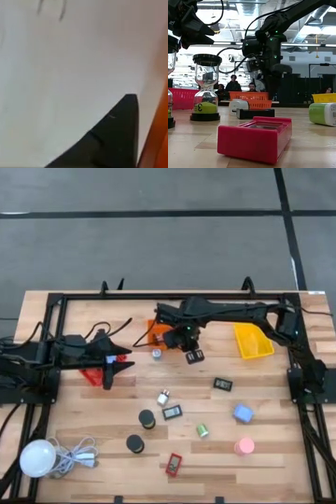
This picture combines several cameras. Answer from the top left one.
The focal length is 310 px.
Kindly provide the distance between pixel (89, 162) and pixel (79, 157). Use millimetres. A rough figure will do.
3mm
What distance is pixel (59, 131) from the camera at? Use millimetres. A rough figure will do.
157mm
Determine the additional camera distance of pixel (37, 134) over pixel (89, 162). Use millimetres. A rough figure will do.
96mm
